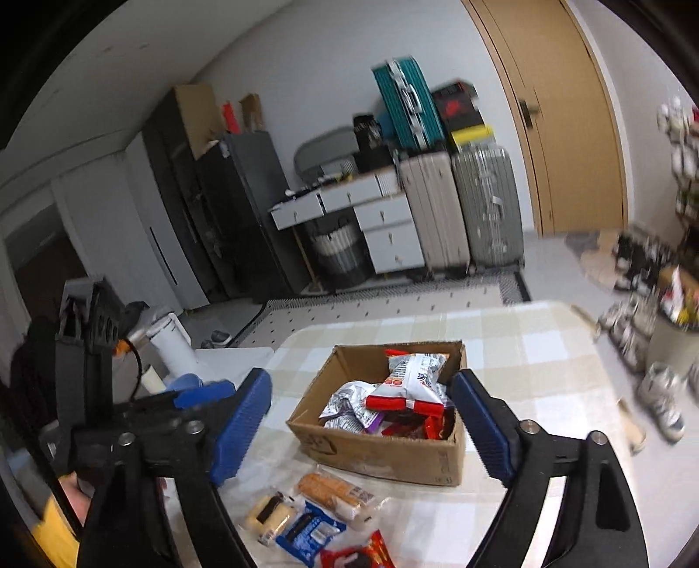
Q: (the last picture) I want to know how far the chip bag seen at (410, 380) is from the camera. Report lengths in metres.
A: 0.29 m
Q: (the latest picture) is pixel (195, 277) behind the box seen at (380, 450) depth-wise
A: yep
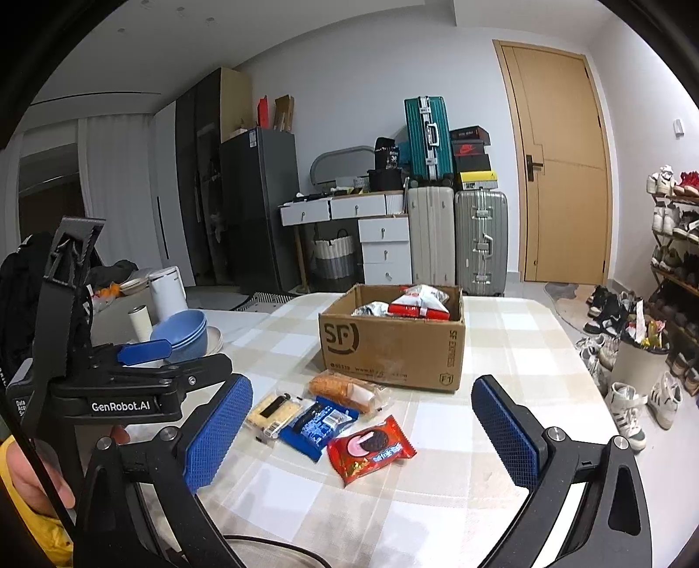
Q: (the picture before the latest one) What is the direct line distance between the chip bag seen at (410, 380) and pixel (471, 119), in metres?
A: 1.69 m
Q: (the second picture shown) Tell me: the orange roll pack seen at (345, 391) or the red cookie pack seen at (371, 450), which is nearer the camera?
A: the red cookie pack
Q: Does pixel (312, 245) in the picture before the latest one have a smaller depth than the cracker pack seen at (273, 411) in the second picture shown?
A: nope
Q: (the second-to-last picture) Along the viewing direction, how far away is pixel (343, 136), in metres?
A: 1.81 m
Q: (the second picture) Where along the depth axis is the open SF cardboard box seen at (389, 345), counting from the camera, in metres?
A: 0.35 m
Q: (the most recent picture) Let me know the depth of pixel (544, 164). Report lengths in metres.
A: 1.68 m
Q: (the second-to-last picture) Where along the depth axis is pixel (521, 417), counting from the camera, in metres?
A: 0.30 m
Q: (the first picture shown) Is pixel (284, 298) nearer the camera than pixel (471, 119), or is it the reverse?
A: pixel (471, 119)
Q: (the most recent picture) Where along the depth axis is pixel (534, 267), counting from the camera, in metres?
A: 2.03 m
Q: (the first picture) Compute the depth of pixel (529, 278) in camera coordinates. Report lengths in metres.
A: 1.37 m
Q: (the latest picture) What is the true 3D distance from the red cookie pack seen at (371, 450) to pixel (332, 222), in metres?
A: 2.19 m
